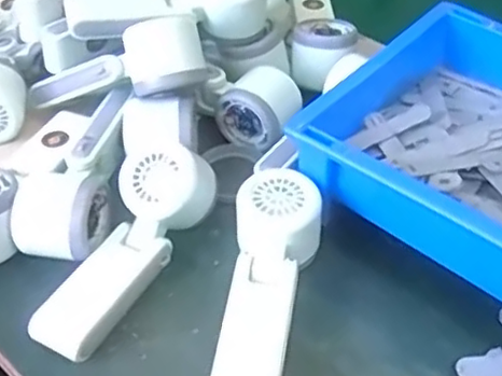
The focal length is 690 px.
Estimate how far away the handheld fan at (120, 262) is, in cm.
47.1
